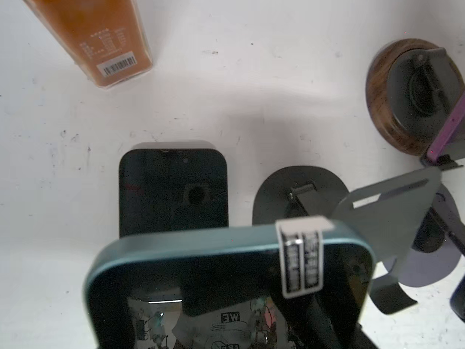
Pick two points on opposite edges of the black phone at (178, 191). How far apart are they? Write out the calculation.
Physical size ≈ 7.1 cm
Edges: (119, 193), (227, 190)
Apparent size = √((227 - 119)² + (193 - 190)²) = 108 px
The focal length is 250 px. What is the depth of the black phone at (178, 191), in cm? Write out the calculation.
Distance from the camera = focal length × physical size / apparent size = 250 × 7.1 / 108 = 16.4 cm
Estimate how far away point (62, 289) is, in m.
0.161
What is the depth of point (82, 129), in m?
0.170
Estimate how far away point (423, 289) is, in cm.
20.4
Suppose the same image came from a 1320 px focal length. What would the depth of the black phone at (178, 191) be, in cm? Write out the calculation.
Distance from the camera = focal length × physical size / apparent size = 1320 × 7.1 / 108 = 86.8 cm
